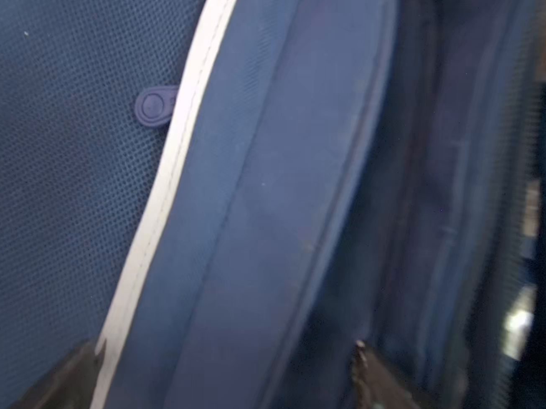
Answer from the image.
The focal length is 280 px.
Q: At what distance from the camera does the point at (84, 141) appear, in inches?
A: 3.6 in
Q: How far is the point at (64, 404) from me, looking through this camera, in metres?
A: 0.068 m
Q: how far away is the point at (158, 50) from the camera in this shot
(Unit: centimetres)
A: 9.3 cm
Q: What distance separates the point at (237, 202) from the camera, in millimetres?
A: 93 mm
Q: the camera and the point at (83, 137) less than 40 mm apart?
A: no
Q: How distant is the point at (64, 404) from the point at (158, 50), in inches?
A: 4.2 in
